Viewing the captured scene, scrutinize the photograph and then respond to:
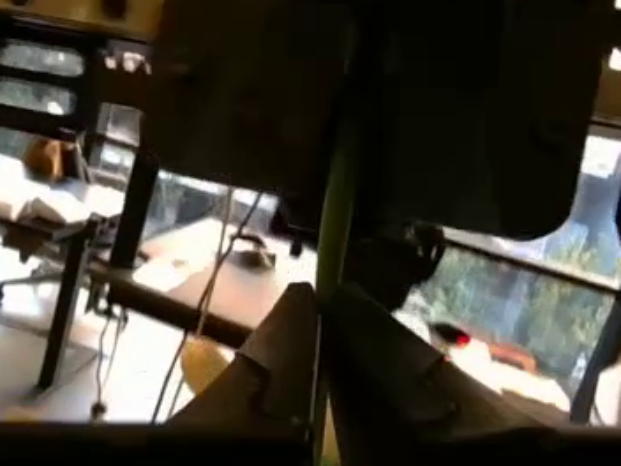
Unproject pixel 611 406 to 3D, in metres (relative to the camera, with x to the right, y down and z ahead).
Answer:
(1.490, 0.864, 2.993)

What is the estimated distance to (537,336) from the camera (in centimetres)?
343.7

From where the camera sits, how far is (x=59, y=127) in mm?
117

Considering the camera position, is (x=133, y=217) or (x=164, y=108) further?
(x=133, y=217)

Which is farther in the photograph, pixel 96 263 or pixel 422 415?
pixel 96 263

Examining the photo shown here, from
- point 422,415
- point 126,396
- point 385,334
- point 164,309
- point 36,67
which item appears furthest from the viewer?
point 126,396

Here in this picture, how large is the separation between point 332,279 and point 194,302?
0.84 metres

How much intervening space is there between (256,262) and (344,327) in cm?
112.6

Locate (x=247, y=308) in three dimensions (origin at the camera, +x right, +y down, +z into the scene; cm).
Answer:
(-10.6, 12.4, 94.8)

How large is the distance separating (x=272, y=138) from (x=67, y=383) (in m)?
2.38

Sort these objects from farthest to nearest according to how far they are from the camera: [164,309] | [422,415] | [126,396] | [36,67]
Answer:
[126,396] > [164,309] > [36,67] > [422,415]

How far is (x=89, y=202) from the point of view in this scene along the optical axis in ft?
6.92

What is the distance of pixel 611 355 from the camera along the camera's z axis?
131.32 inches

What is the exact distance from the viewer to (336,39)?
0.09m

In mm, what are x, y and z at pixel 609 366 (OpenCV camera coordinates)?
(1647, 736, 3322)

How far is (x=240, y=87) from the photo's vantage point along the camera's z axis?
9.7 cm

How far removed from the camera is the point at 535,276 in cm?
338.4

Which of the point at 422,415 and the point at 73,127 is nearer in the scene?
the point at 422,415

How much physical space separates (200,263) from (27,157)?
1.70 meters

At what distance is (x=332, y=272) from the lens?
0.323ft

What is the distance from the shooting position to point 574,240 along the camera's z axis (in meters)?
3.34

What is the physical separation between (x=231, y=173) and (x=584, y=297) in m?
3.63

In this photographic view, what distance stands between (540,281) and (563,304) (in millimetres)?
181
